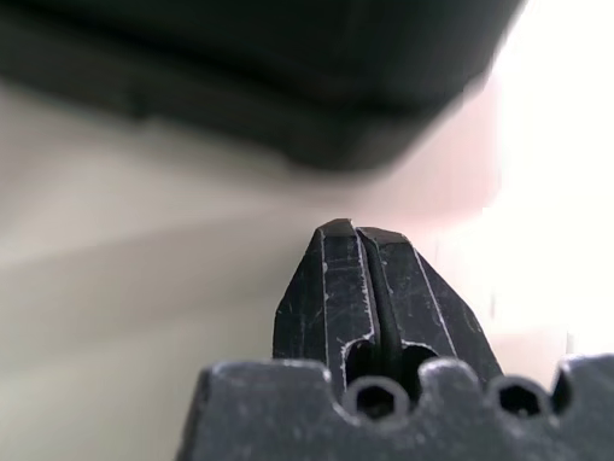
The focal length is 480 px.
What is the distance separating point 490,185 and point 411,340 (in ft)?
0.243

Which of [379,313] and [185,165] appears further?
[185,165]

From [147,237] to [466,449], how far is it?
7.1 cm

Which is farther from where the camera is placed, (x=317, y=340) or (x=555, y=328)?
(x=555, y=328)

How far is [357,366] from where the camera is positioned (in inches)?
2.44

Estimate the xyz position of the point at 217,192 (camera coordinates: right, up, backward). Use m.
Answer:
(-0.019, 0.008, -0.103)

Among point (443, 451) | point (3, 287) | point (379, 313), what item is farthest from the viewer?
point (3, 287)

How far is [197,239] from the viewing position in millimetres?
96

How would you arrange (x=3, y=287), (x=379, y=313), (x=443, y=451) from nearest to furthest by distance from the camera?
1. (x=443, y=451)
2. (x=379, y=313)
3. (x=3, y=287)

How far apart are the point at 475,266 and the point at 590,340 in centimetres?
3.0

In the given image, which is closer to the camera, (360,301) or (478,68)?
(360,301)

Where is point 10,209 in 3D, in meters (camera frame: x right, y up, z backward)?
(-0.058, 0.004, -0.095)

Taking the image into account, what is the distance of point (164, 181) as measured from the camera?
0.336 feet

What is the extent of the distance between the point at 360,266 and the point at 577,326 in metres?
0.065

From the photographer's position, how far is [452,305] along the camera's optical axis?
0.220 feet

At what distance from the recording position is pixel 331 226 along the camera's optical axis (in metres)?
0.084

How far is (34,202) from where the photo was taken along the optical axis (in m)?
0.097

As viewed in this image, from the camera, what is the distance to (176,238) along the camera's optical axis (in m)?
0.096

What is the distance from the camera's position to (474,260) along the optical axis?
10.9 cm

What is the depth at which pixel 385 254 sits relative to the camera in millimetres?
76

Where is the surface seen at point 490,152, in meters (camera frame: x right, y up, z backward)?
(0.050, 0.021, -0.127)
